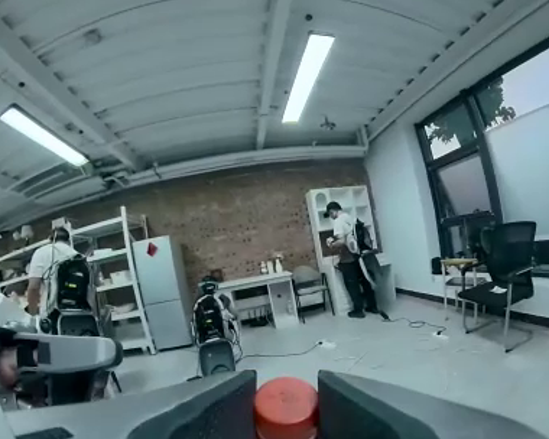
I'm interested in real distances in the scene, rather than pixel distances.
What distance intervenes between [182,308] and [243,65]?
361.7 cm

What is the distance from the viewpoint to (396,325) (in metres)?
2.442

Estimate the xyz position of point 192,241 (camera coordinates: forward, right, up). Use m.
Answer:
(4.030, -1.557, -0.391)

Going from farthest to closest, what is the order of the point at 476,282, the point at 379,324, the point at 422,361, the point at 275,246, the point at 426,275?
the point at 275,246 > the point at 426,275 > the point at 379,324 > the point at 476,282 > the point at 422,361

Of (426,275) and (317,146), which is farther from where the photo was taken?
(317,146)

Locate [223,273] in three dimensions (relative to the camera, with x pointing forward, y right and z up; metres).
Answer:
(3.943, -0.973, -0.993)

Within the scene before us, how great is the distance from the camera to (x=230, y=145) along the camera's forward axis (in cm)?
445.2

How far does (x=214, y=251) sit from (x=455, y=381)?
13.034 feet

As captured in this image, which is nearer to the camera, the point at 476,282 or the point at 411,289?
the point at 476,282

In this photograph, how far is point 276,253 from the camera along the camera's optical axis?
4197 mm

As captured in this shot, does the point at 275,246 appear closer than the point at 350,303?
No

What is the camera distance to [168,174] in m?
4.106

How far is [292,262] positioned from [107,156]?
13.536 ft

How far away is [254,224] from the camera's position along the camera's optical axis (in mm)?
4289

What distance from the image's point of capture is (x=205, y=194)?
14.170ft

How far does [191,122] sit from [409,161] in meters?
3.778

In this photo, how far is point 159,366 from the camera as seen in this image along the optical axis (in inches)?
95.55

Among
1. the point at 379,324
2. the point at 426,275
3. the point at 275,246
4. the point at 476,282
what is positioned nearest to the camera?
the point at 476,282

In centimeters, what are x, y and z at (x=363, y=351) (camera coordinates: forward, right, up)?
(199.7, 99.2, -143.0)

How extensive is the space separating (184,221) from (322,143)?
10.876 feet

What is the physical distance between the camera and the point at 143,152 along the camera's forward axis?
3943 millimetres

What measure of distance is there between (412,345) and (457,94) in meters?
3.695

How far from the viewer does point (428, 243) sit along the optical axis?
3.223 metres
